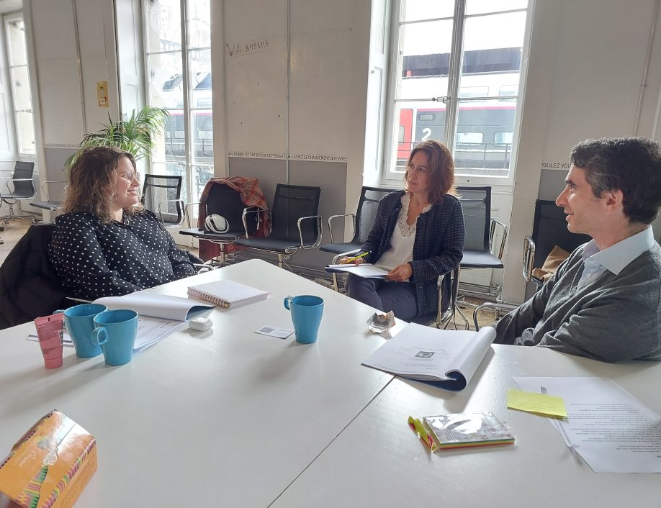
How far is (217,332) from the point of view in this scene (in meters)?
1.17

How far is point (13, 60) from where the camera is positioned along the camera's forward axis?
663 centimetres

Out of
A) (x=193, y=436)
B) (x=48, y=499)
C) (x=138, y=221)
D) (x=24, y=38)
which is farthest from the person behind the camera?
(x=24, y=38)

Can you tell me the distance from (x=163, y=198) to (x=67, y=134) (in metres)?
1.73

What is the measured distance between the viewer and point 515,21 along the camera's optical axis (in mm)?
3377

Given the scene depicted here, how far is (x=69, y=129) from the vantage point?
227 inches

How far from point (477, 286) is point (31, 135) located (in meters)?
6.93

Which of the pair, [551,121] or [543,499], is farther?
[551,121]

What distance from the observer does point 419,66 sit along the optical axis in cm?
378

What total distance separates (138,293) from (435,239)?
4.56 ft

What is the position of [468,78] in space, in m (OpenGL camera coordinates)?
(1.10, 1.41, -3.59)

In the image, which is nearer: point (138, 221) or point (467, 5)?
point (138, 221)

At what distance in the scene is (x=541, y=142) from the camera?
122 inches

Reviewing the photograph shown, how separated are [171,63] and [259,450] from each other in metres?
5.39

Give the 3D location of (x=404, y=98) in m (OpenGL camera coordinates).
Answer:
(0.64, 1.34, -3.89)

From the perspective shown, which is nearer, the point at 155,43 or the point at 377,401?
the point at 377,401

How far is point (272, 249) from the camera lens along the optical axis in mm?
3520

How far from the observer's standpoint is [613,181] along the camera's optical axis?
119cm

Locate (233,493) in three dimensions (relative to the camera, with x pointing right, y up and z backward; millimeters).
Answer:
(-135, -333, -625)

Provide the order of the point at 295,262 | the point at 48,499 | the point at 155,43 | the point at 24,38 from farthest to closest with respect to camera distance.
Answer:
the point at 24,38, the point at 155,43, the point at 295,262, the point at 48,499

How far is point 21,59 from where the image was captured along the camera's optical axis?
6594 millimetres

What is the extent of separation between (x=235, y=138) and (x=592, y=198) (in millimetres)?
3779

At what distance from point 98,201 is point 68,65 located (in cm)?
485
